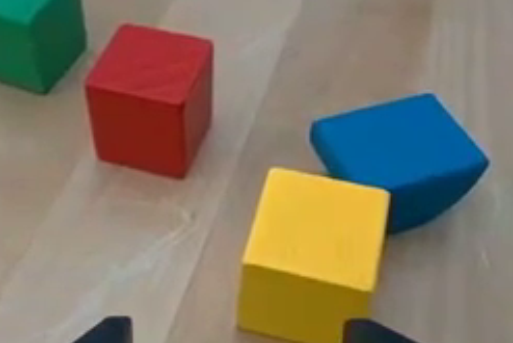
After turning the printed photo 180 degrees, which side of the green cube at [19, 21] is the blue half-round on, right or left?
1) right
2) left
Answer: 2
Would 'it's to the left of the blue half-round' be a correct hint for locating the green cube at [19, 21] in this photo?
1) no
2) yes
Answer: 2
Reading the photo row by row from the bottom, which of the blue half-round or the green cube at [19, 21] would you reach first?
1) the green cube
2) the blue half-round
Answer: 2
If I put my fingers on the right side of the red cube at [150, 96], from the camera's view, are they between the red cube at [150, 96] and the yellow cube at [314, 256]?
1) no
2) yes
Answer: 2
